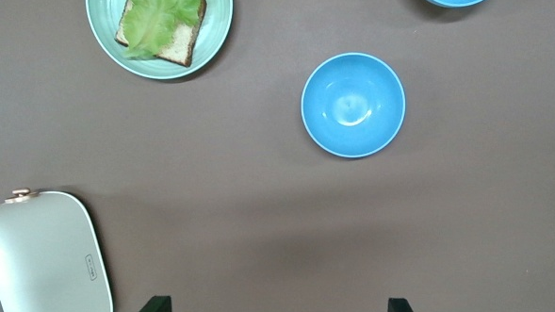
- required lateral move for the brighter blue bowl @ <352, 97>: right
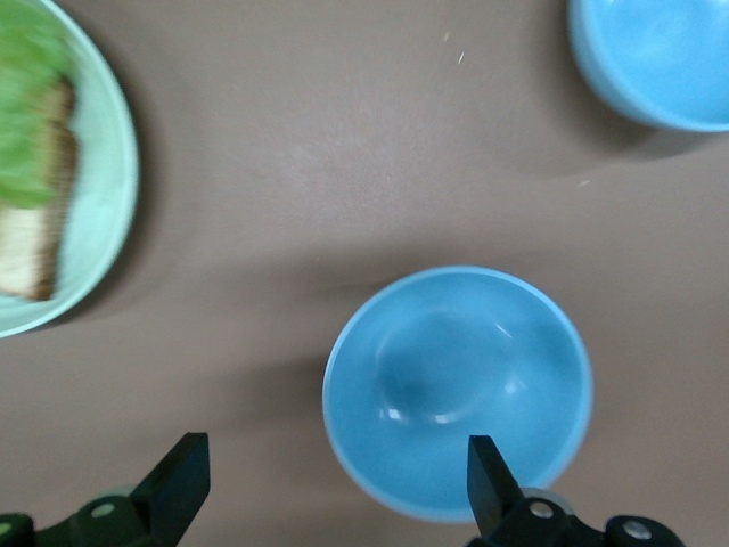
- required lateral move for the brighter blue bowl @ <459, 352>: right
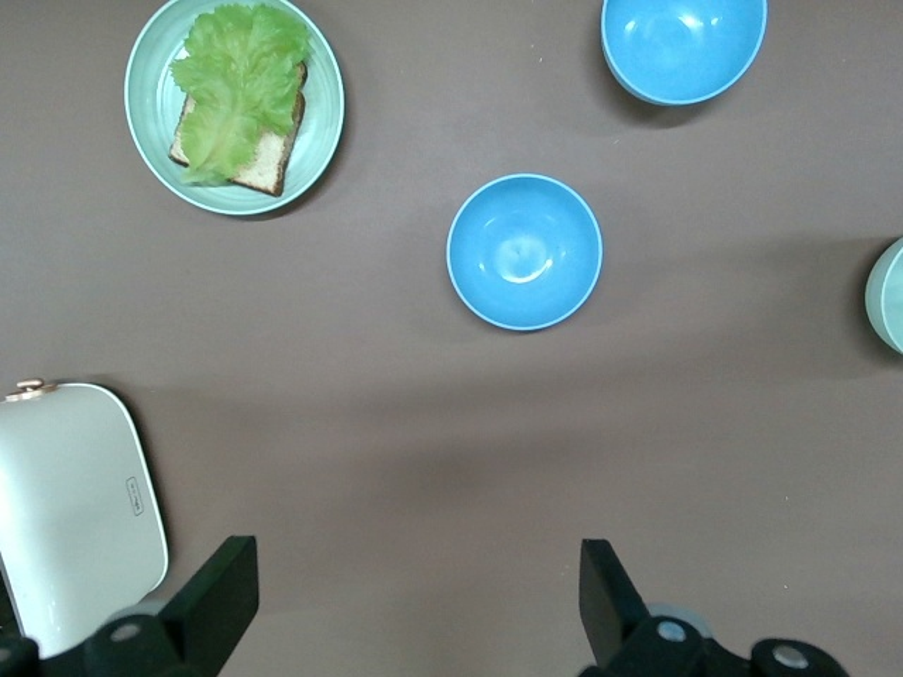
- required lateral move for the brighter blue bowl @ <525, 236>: right
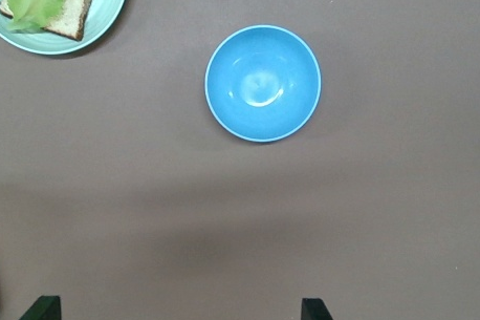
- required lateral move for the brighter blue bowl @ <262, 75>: right
